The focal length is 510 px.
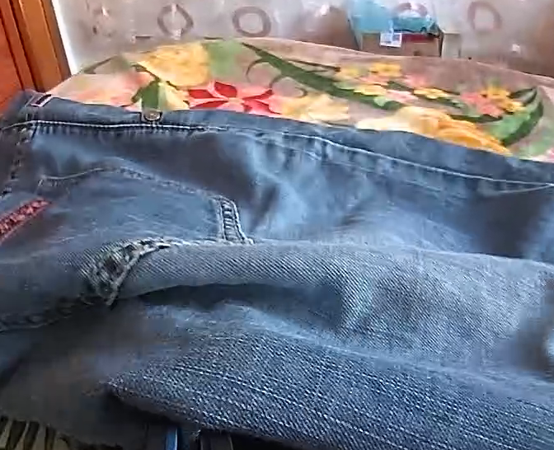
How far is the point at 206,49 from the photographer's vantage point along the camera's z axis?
1.29 m

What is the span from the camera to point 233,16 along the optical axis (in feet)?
6.34

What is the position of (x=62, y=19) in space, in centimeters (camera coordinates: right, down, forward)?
(-91.7, -95.7, 205.4)

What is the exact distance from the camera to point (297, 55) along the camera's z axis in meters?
1.28

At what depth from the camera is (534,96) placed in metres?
1.12

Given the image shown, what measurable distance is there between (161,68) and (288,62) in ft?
1.03

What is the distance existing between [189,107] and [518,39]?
1316 millimetres

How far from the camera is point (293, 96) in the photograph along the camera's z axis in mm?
1112

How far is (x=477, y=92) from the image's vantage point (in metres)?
1.12

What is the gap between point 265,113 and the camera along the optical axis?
3.474ft

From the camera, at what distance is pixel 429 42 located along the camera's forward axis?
1.66m

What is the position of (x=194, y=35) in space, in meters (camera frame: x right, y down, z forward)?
(-0.313, -0.784, 2.010)

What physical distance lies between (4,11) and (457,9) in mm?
1491

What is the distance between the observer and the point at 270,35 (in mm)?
1946

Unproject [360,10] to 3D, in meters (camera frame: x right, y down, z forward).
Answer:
(0.334, -0.797, 1.793)
